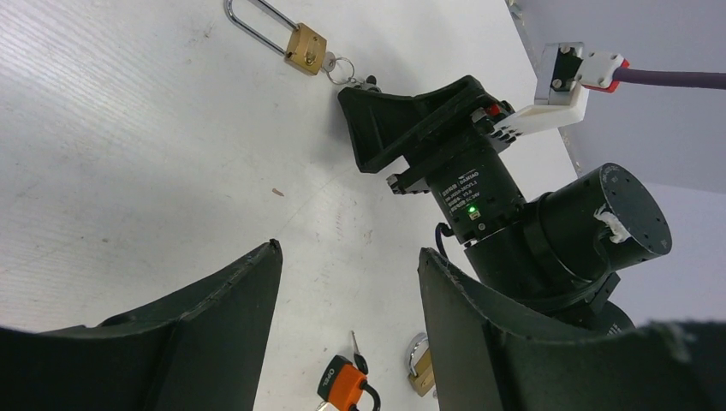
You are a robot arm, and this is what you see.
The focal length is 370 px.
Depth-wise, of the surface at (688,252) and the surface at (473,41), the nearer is the surface at (473,41).
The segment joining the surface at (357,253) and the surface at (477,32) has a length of 30 centimetres.
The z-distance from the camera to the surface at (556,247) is 22 centimetres.
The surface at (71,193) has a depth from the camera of 21 centimetres.
